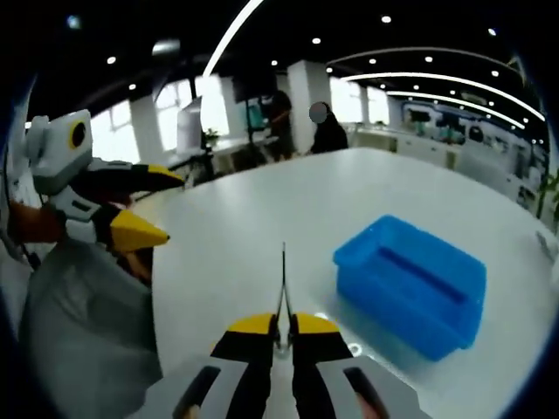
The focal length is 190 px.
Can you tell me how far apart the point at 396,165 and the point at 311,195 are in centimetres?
48.6

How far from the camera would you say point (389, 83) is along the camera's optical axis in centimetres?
368.3

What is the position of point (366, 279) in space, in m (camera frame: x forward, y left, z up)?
(0.151, -0.077, -0.052)

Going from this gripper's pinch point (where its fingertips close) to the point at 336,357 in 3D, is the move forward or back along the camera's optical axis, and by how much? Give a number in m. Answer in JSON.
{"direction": "back", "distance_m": 0.068}

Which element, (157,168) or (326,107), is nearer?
(157,168)

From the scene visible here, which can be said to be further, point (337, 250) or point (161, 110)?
point (161, 110)

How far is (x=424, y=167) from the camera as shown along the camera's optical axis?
0.632 meters

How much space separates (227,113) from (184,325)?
4.729 metres

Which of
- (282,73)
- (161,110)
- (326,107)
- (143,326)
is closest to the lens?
(143,326)

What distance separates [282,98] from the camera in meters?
2.076

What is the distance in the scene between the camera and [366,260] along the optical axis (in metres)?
0.229

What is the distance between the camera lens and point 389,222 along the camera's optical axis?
22.3 centimetres

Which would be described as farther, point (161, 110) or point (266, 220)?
point (161, 110)

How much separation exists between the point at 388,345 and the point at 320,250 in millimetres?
166

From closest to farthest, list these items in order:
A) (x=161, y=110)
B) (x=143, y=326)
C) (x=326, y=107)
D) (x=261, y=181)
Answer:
(x=143, y=326), (x=261, y=181), (x=326, y=107), (x=161, y=110)

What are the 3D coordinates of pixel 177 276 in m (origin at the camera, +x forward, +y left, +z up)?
(0.247, 0.162, -0.083)

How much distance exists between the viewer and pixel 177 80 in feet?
9.327

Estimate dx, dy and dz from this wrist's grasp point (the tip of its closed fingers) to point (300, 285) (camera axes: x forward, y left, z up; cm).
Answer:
(9.2, -1.9, -1.5)

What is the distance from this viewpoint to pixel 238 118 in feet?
13.058

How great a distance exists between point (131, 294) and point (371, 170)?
2.402 feet

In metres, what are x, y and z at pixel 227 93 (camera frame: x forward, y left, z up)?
(3.566, 1.324, 3.150)

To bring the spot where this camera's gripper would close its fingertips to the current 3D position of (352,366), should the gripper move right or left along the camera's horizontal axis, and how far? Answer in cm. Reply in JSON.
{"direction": "right", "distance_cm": 2.1}

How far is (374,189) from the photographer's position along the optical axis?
17.40 inches

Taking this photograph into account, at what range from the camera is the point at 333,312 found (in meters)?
0.178

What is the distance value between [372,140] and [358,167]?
2954mm

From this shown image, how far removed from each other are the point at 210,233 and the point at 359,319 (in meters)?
0.298

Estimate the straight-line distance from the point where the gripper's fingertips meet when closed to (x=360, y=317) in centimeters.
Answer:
9.7
